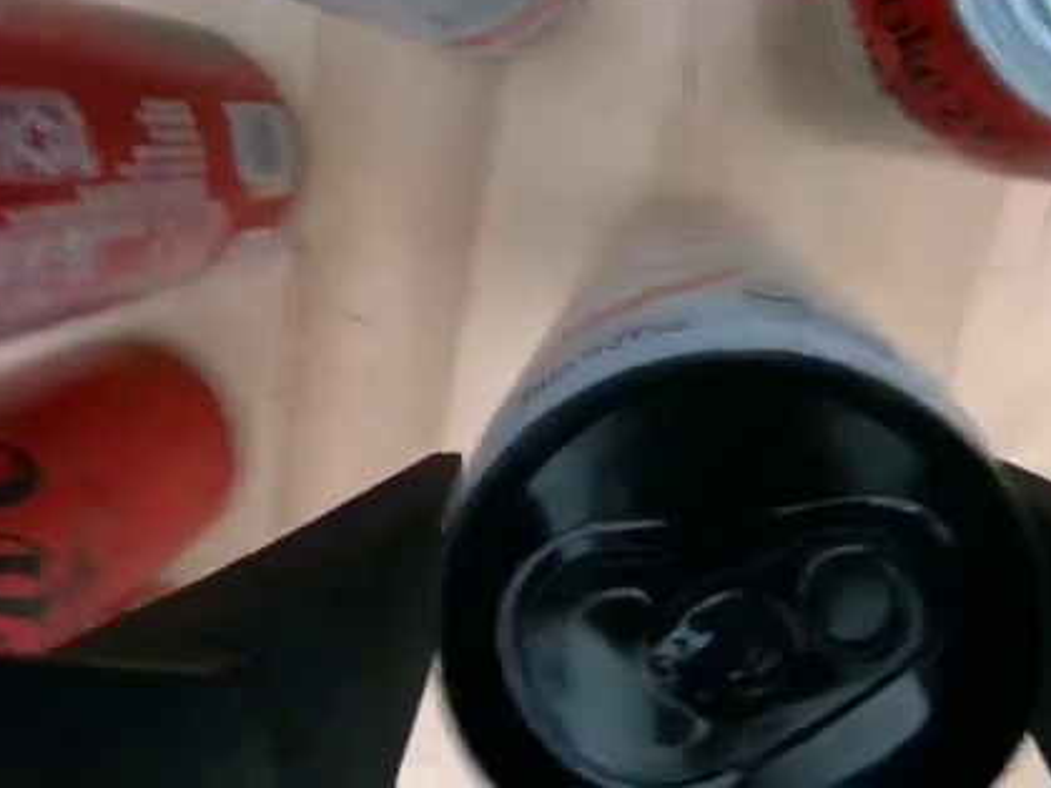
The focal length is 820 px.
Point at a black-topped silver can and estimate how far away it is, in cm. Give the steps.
Location: (733, 575)
Endpoints: (447, 515), (1022, 515)
Size in the image = 1022 − 447 = 575 px
Actual size ≈ 5.4 cm
Depth = focal length × actual size / size in the image = 820 × 5.4 / 575 = 7.7 cm
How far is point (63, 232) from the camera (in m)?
0.13
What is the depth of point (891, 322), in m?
0.22
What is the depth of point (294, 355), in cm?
22.9
